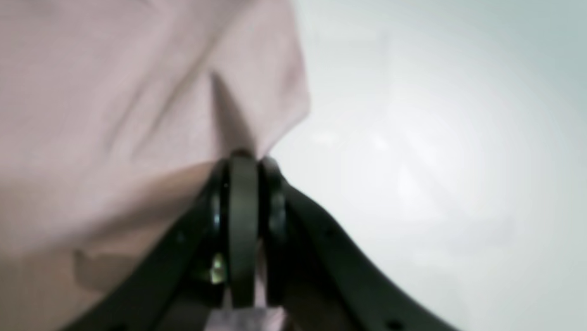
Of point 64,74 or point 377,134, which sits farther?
point 377,134

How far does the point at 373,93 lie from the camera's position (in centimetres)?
15.6

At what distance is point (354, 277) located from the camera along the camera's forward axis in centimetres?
6.8

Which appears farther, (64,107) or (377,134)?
(377,134)

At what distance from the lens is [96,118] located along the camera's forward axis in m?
0.111

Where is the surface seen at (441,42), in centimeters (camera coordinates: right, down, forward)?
(6.5, -5.4, 16.4)

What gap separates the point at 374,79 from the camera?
0.512 feet

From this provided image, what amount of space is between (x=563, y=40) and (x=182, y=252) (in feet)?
0.655

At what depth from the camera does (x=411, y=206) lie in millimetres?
160

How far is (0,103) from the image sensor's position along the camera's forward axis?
0.345 feet

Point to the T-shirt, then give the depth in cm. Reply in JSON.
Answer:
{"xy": [57, 108], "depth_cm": 10.9}

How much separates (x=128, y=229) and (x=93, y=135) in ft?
0.111

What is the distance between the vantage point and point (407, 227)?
15.9 cm

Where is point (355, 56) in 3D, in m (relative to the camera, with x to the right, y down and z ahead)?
(0.026, -0.046, 0.154)

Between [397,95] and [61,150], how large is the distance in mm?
134

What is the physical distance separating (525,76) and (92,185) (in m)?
0.191

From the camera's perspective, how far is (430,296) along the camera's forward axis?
16.1 centimetres
